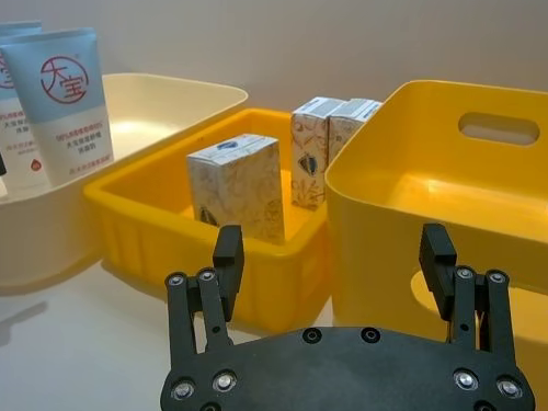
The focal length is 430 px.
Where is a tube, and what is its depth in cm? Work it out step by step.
Pixel: (55, 65)
Edges: (26, 112), (101, 84)
Apparent span = sqrt((101 - 26)^2 + (112 - 84)^2) = 80 px
True span ≈ 6.2 cm
Distance = focal length * true span / apparent span = 430 * 6.2 / 80 = 33.3 cm
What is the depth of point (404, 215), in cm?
20.8
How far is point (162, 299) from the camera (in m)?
0.32
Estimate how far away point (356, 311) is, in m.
0.25
